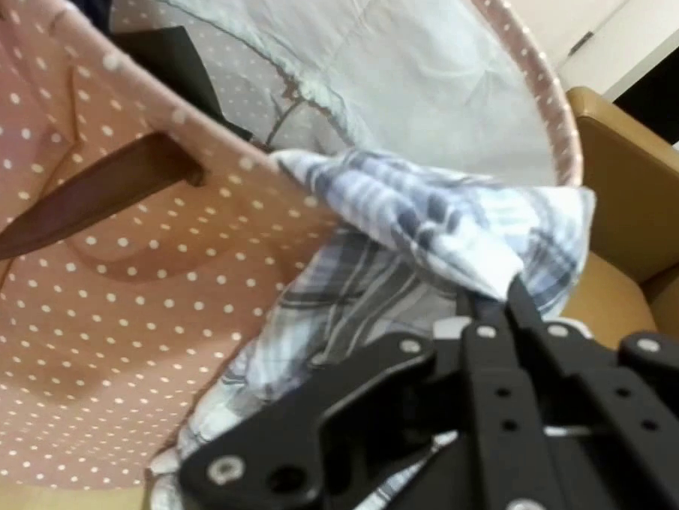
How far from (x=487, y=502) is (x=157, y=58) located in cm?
51.4

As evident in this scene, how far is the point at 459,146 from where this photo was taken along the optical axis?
438mm

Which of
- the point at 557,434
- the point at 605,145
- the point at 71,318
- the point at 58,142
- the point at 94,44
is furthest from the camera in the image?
the point at 605,145

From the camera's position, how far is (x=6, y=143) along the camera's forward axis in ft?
0.91

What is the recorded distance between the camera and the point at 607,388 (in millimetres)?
95

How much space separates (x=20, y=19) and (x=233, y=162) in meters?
0.08

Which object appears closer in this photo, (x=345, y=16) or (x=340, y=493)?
(x=340, y=493)

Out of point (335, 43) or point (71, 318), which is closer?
point (71, 318)

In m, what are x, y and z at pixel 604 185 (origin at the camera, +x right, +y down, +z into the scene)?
(0.560, -0.146, 1.115)

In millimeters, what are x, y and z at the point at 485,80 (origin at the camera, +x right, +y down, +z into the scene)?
(112, -134, 415)

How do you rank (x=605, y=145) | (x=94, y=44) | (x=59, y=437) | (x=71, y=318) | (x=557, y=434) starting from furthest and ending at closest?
(x=605, y=145)
(x=59, y=437)
(x=71, y=318)
(x=94, y=44)
(x=557, y=434)

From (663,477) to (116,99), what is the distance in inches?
7.79

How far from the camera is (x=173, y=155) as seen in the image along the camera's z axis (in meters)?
0.20

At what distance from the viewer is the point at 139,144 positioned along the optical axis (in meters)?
0.20

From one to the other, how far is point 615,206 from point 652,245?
6.69 inches

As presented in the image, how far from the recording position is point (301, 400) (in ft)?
0.34

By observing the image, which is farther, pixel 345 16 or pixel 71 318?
pixel 345 16

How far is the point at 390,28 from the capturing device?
17.76 inches

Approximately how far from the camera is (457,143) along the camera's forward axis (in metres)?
0.44

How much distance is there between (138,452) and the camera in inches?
17.44

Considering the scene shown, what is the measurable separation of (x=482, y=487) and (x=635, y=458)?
26mm

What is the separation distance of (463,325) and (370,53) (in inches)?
15.12

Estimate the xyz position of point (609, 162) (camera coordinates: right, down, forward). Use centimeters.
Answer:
(54.9, -18.8, 107.1)
